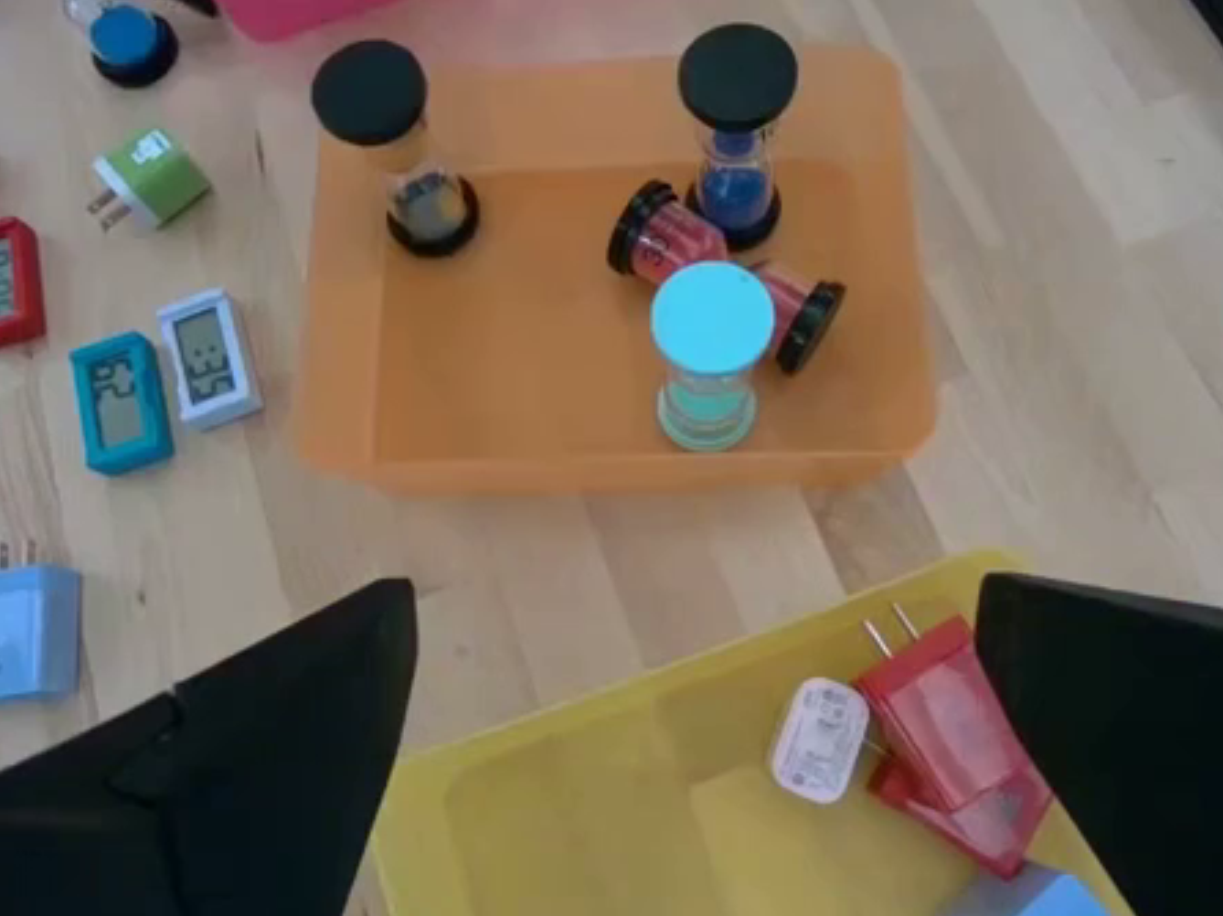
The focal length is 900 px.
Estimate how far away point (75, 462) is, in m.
0.428
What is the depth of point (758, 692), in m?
0.374
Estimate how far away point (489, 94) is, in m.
0.411
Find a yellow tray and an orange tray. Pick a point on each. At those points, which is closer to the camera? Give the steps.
Yellow tray: pixel (593, 837), depth ~ 36.2 cm
Orange tray: pixel (478, 360), depth ~ 42.7 cm
Depths: 36.2 < 42.7
Closer to the camera: yellow tray
